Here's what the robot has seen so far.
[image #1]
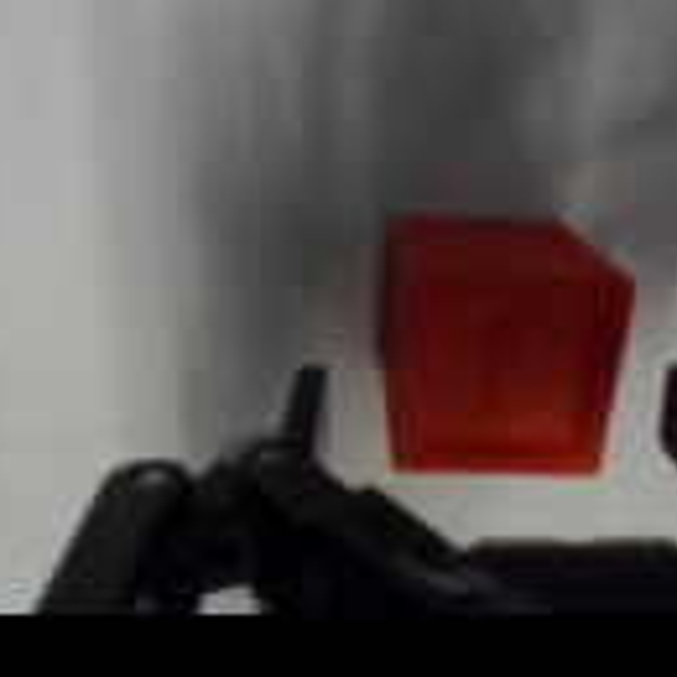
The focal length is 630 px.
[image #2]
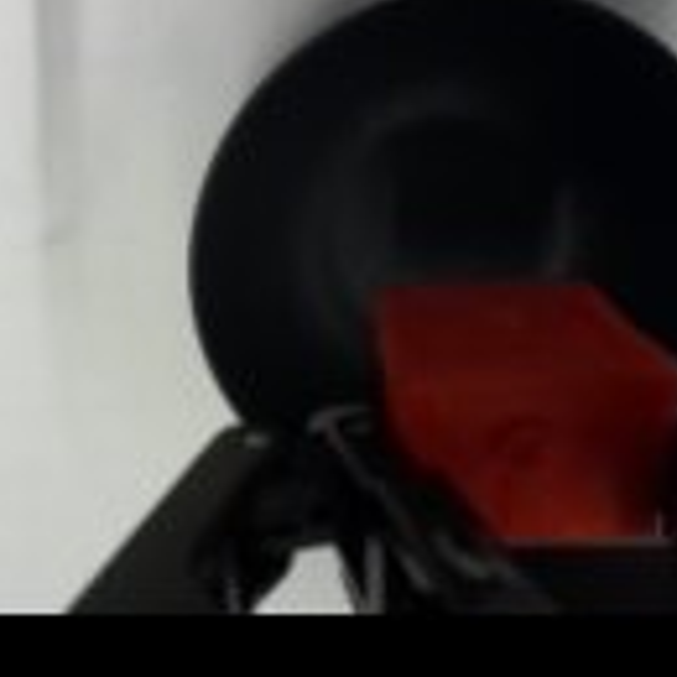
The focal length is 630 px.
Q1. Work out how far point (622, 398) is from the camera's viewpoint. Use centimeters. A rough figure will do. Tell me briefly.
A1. Point (622, 398) sits 11 centimeters from the camera.

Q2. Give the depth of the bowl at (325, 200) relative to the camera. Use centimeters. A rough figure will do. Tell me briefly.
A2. The depth of the bowl at (325, 200) is 24 centimeters.

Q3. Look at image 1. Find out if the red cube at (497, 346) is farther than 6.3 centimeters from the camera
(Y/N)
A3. Y

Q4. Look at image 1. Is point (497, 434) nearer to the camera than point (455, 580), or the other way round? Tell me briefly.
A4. Looking at point (455, 580) and point (497, 434), the camera sits closer to point (455, 580).

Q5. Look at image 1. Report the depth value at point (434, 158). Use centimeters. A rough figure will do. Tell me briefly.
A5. The range from the camera to point (434, 158) is 18 centimeters.

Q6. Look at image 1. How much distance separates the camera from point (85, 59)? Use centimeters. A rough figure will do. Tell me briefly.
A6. Point (85, 59) lies at roughly 17 centimeters from the camera.

